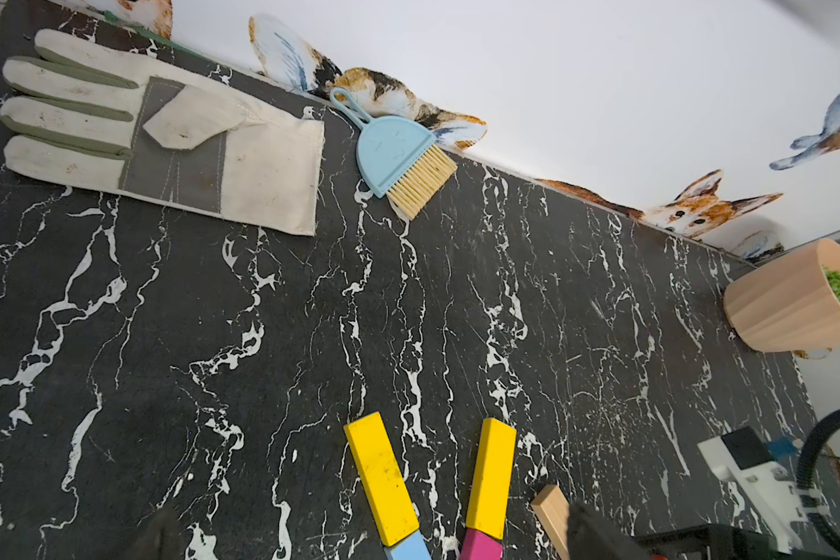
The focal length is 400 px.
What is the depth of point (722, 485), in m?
0.47
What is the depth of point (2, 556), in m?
0.23
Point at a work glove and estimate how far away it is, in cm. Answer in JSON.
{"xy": [126, 125], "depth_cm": 33.3}
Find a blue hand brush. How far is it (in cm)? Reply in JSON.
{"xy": [406, 167], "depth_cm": 43.9}
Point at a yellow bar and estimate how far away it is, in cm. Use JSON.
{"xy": [394, 515], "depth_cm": 30.5}
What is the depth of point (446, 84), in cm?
44.5
